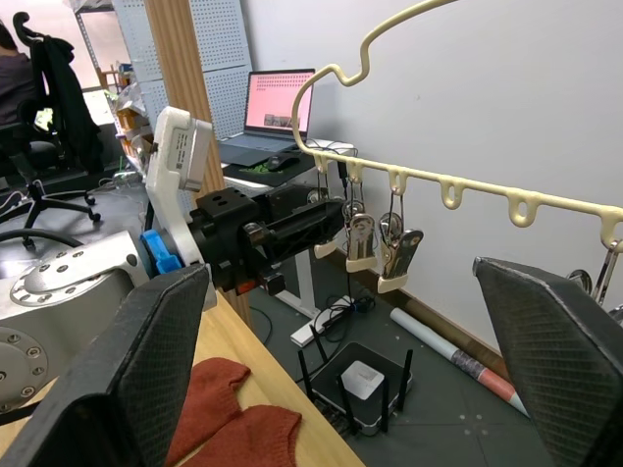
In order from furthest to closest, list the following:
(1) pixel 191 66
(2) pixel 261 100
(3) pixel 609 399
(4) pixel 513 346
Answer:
(2) pixel 261 100 > (1) pixel 191 66 > (4) pixel 513 346 > (3) pixel 609 399

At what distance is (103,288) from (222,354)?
26.8cm

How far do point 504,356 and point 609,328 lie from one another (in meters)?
0.030

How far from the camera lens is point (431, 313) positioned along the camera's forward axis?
125.5 centimetres

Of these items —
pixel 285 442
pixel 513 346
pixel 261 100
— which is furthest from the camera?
pixel 261 100

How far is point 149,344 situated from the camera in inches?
2.69

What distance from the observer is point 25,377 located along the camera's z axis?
0.191m

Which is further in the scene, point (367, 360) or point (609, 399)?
point (367, 360)

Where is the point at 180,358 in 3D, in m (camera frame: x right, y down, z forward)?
(-0.028, 0.027, 0.082)

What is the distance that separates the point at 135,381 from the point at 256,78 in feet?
4.698

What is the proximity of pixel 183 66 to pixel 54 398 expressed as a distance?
1.488 feet

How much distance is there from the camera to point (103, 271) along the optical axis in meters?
0.197

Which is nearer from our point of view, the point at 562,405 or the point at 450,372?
the point at 562,405

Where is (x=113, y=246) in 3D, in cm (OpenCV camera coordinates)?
(-11.1, 0.7, 21.3)

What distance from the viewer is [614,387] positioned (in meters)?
0.060

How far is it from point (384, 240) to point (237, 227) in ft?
0.282

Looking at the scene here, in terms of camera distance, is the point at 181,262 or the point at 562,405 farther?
the point at 181,262

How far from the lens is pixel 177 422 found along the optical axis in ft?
0.263

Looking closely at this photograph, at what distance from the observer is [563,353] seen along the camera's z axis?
7.0 centimetres

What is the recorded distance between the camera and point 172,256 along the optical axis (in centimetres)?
20.7

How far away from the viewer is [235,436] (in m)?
0.340

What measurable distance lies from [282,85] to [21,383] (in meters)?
1.229

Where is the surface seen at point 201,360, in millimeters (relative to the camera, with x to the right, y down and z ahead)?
(-125, 144, 434)
